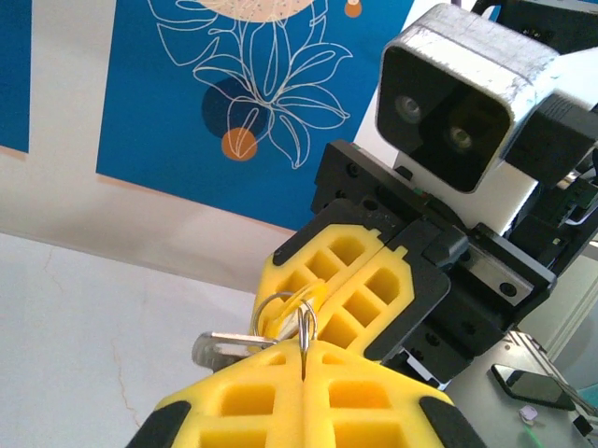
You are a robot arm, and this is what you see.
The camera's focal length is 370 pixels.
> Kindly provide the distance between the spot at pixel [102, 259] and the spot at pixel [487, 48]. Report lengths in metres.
0.700 m
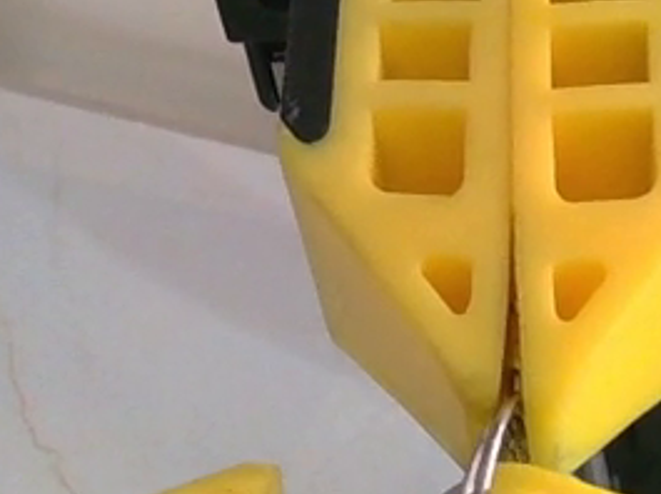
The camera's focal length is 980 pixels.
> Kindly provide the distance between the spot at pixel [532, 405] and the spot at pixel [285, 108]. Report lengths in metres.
0.041 m
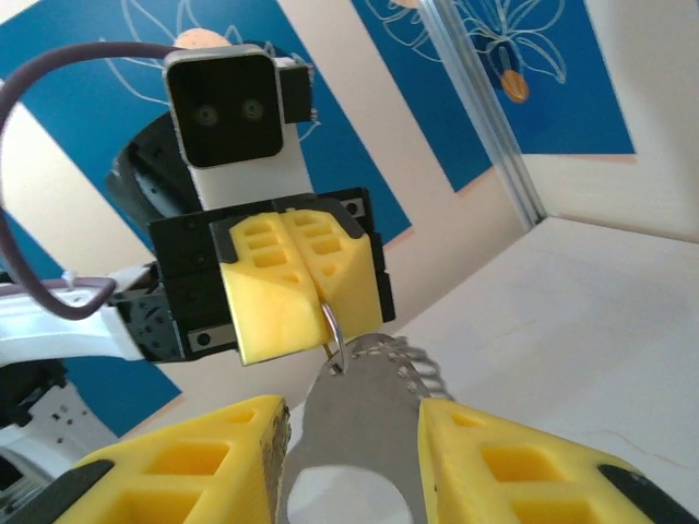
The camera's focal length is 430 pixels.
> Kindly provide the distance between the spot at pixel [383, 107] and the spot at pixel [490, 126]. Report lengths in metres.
0.211 m
